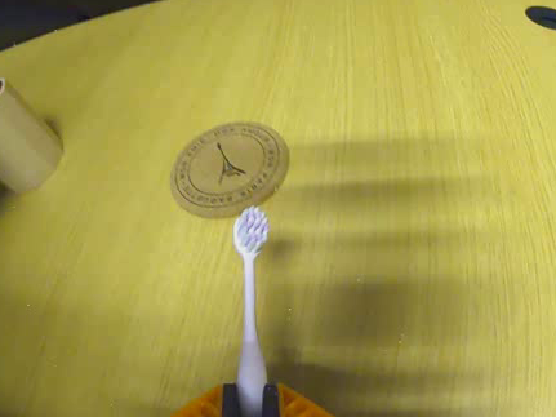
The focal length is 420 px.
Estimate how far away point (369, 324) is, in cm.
21.4
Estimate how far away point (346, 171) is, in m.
0.278
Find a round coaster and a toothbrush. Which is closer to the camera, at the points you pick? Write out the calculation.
Round coaster: pixel (228, 171), depth ≈ 30.9 cm
Toothbrush: pixel (252, 222), depth ≈ 19.7 cm
Comparison: 19.7 < 30.9
Answer: toothbrush
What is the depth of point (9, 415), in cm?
24.2
